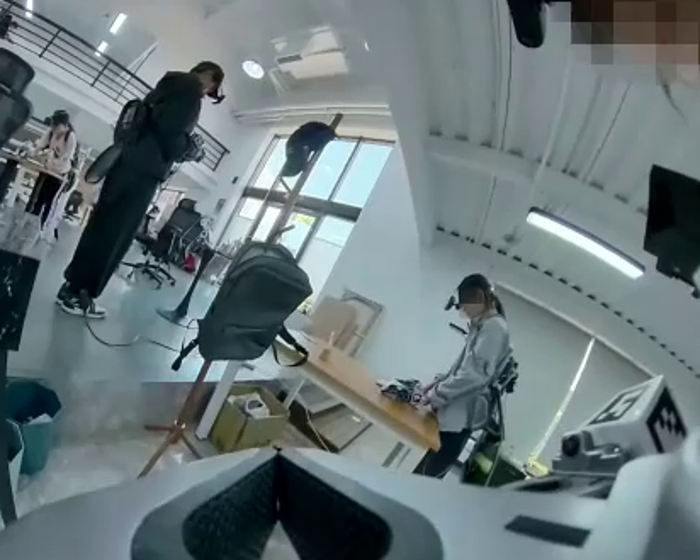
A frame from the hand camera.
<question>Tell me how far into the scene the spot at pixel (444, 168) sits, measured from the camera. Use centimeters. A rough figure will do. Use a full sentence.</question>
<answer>From the viewpoint of this photo, the spot at pixel (444, 168) is 273 cm away.</answer>
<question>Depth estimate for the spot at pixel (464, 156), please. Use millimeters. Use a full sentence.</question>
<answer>The z-distance from the camera to the spot at pixel (464, 156) is 2226 mm.</answer>
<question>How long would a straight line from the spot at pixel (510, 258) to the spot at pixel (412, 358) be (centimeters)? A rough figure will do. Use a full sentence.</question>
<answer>The distance of the spot at pixel (510, 258) from the spot at pixel (412, 358) is about 202 cm.</answer>
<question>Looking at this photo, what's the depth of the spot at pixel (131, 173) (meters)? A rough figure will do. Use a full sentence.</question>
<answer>The camera is separated from the spot at pixel (131, 173) by 1.00 m.</answer>
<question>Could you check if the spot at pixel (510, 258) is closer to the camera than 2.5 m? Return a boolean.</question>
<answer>false</answer>
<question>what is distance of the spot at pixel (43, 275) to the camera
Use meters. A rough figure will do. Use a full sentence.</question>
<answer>Looking through the camera, the spot at pixel (43, 275) is about 1.00 m away.</answer>
